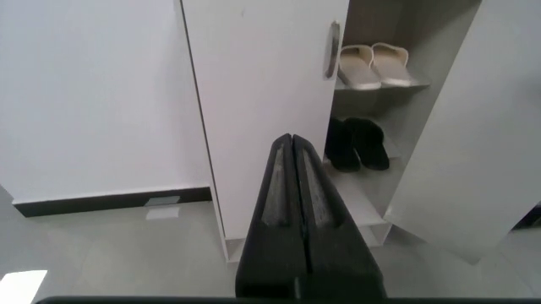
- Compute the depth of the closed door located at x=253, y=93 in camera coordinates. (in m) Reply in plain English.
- Measured from the camera, the closed door located at x=253, y=93 is 0.417 meters away.
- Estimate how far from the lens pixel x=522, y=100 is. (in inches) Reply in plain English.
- The estimated depth of pixel x=522, y=100 from the camera is 16.4 inches.
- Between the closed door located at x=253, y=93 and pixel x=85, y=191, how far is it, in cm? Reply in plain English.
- The 3D distance between pixel x=85, y=191 and the closed door located at x=253, y=93 comes to 69.5 centimeters.
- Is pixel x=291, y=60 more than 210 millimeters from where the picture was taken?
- Yes
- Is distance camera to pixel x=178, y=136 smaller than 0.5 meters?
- No
